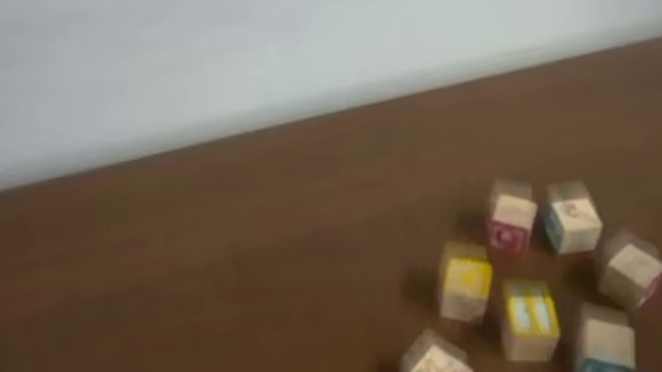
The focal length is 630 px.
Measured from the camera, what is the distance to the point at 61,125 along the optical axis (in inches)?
21.92

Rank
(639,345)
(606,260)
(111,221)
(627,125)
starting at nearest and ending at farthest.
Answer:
(639,345), (606,260), (111,221), (627,125)

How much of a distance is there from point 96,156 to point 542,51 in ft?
1.519

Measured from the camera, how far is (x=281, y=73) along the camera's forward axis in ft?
1.940

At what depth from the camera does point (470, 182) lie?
547 millimetres

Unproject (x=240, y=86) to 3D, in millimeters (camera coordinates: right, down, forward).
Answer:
(-81, -90, 587)

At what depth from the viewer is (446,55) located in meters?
0.638

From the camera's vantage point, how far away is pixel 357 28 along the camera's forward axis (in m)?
0.585

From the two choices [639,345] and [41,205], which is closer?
[639,345]

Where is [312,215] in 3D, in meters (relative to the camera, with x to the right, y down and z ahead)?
(-0.014, 0.024, 0.526)

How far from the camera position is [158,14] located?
0.522m

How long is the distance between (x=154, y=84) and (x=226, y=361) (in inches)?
10.10

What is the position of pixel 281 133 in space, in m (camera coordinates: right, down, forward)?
(-0.046, -0.049, 0.609)

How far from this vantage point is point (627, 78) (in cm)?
65.4

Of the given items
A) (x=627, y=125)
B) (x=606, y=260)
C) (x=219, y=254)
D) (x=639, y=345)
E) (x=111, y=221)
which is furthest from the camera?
(x=627, y=125)

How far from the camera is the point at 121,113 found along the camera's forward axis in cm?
56.7

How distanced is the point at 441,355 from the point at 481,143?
258mm

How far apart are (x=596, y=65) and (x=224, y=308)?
479 mm

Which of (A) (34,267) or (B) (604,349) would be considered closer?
(B) (604,349)

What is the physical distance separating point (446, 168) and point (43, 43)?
0.342m

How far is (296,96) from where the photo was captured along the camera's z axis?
2.010ft

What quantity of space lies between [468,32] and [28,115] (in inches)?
16.04
